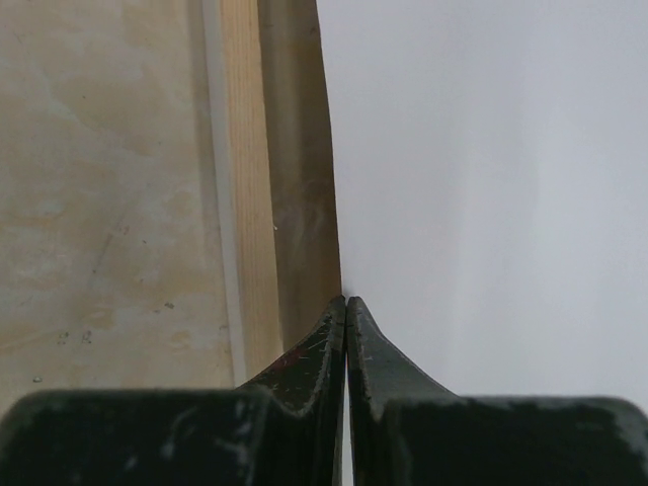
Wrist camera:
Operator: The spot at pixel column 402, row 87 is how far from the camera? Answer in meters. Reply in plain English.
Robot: That's 0.197 metres.
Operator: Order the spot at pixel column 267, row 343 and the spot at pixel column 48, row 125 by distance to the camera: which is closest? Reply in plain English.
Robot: That's the spot at pixel column 48, row 125.
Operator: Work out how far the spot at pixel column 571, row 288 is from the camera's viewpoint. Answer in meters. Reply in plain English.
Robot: 0.253 metres or so.
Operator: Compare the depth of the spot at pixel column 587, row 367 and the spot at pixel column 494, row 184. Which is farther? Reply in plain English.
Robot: I'd go with the spot at pixel column 587, row 367.
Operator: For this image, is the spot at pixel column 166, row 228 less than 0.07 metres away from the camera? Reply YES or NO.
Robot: NO
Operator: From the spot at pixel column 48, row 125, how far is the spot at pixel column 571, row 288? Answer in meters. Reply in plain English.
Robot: Around 0.270 metres, point to point.
